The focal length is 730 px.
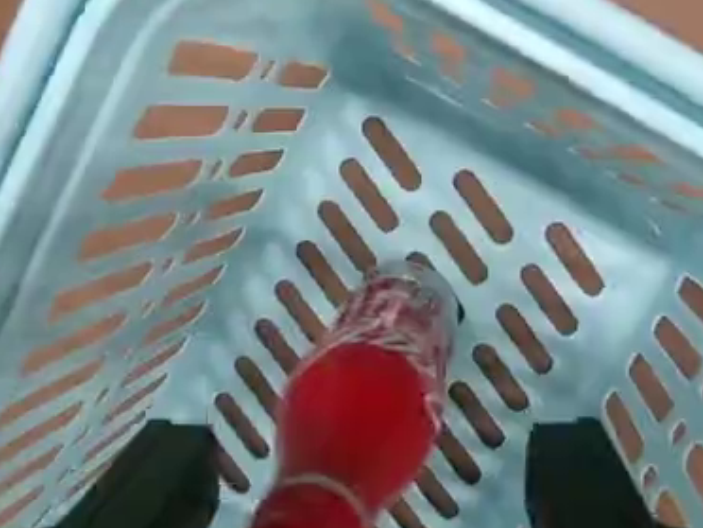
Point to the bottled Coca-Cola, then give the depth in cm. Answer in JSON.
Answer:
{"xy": [352, 434], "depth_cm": 20.6}

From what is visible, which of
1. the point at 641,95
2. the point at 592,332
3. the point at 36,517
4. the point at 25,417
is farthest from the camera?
the point at 592,332

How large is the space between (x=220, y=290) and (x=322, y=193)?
6.7 centimetres

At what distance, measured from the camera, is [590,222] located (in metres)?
0.32

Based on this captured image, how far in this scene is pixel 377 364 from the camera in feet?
0.75

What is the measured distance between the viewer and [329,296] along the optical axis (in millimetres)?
349

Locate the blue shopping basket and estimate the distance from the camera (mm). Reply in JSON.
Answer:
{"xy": [42, 27], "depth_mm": 155}

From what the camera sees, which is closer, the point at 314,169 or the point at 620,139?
the point at 620,139

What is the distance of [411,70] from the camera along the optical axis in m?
0.30

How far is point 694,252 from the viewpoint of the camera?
28.7cm

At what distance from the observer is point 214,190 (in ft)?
0.88

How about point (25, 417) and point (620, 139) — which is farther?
point (25, 417)

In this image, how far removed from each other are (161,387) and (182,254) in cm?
10.6

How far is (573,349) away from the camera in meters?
0.33

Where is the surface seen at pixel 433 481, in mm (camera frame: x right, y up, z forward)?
(41, -105, 363)

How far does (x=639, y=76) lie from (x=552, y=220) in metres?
0.19

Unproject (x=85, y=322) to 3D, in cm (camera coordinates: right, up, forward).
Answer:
(-8.0, -1.7, 23.1)

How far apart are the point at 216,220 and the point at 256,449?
0.455 feet

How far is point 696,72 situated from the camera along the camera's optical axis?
0.440 ft
